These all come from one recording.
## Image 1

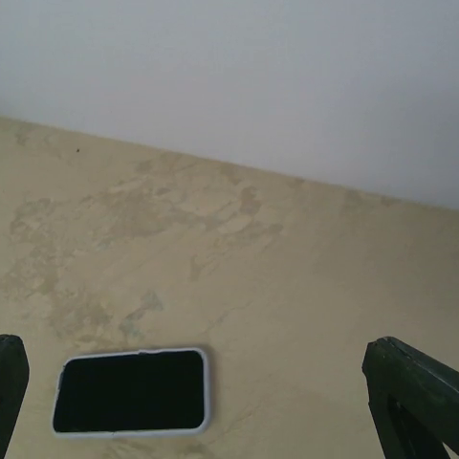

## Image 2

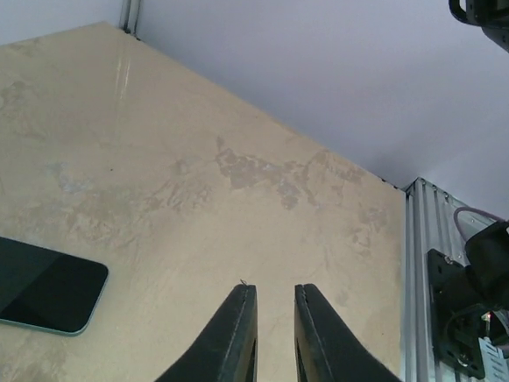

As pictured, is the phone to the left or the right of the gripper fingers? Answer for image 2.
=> left
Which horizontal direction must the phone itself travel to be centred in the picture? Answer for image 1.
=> right
